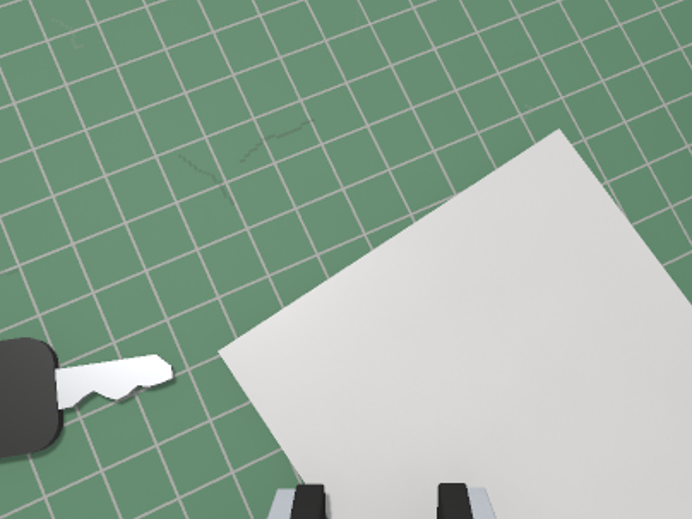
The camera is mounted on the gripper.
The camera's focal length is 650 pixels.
the key located at (21,396) distance from viewpoint: 0.14 m.
point (490,317) depth: 0.15 m.
camera depth of point (608,298): 0.15 m.
the key located at (21,396) distance from the tile located at (516,401): 0.11 m.
